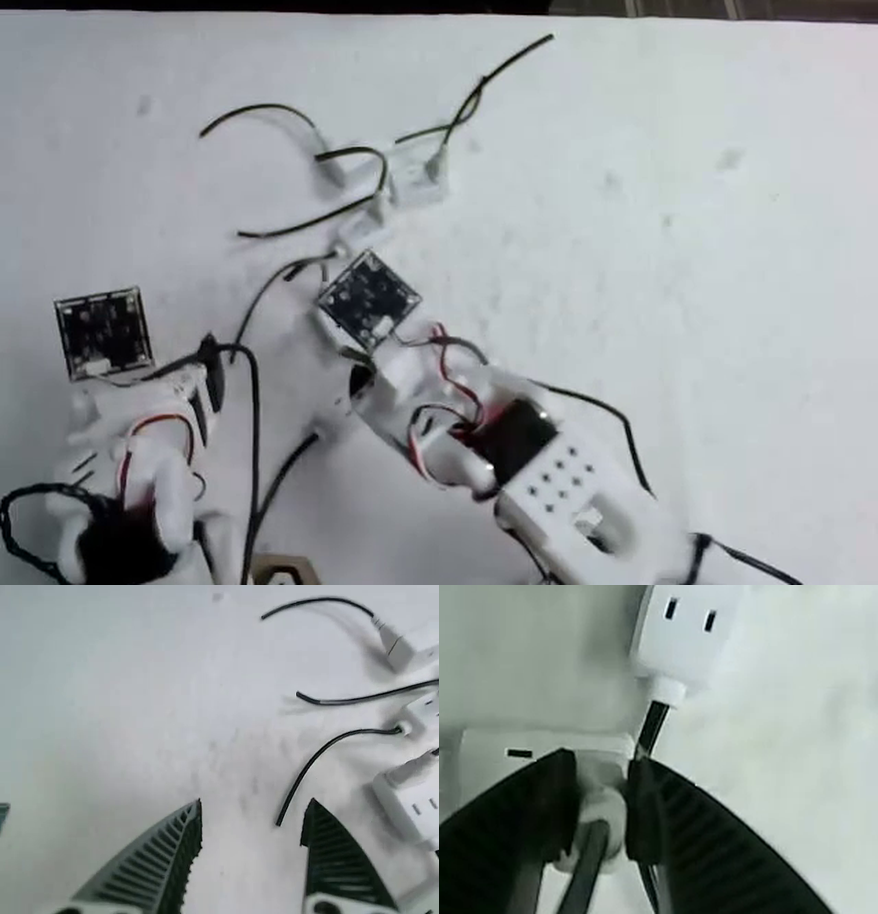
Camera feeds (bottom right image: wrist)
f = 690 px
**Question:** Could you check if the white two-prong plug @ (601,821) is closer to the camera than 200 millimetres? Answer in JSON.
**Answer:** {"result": true}

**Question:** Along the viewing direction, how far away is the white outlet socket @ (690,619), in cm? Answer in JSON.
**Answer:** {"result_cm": 20.2}

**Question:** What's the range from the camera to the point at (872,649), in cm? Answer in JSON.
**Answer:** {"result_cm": 22.2}

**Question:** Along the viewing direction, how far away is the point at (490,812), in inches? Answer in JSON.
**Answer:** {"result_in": 4.5}

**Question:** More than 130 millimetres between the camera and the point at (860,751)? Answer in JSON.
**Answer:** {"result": true}

